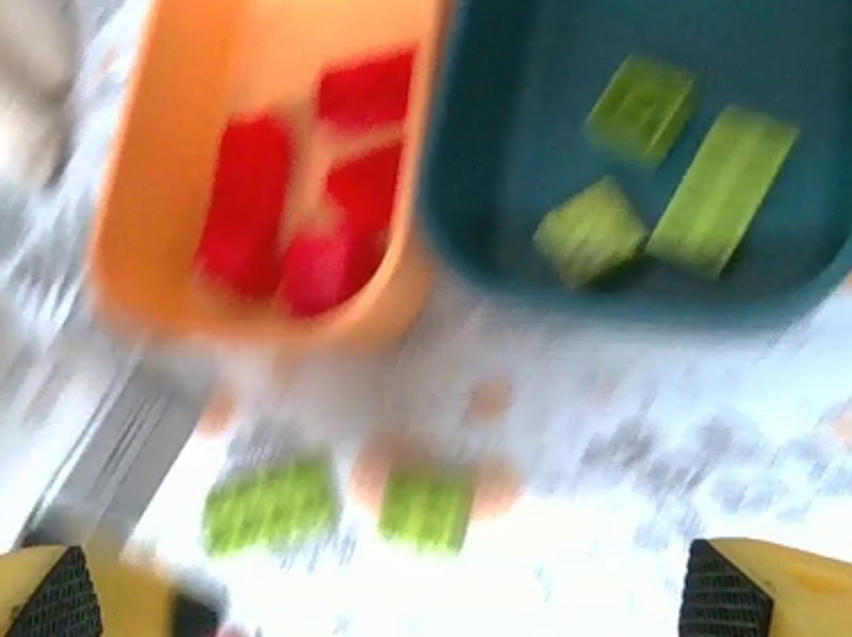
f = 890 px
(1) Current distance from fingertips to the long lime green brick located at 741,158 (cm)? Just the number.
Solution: 30.9
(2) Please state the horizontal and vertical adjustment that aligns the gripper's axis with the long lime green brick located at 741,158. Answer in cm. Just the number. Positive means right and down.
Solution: +14.6, +4.7
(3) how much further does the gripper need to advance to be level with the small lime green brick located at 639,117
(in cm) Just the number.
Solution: 28.9
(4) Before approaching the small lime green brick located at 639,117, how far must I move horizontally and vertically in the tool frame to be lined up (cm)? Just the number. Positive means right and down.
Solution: +10.9, +3.6
